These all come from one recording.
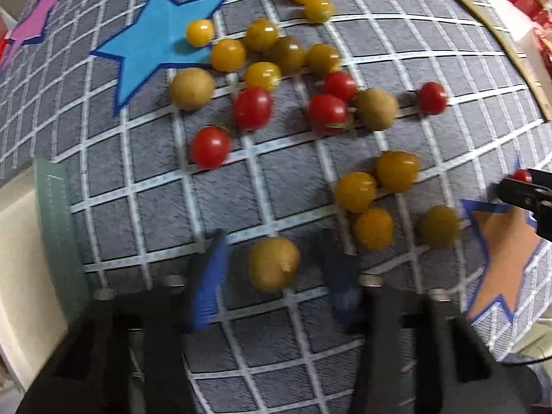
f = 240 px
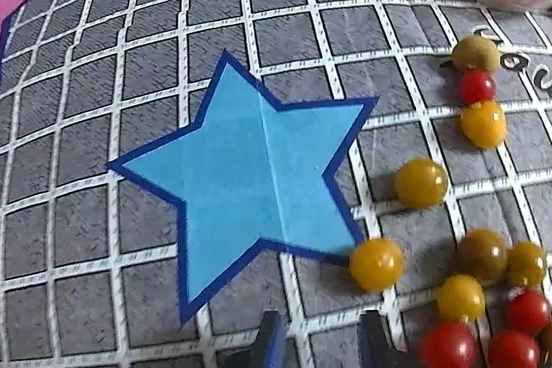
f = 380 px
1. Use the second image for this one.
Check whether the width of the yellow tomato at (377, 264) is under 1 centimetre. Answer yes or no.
No.
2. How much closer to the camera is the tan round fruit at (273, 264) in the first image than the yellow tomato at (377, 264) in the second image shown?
4.4 centimetres.
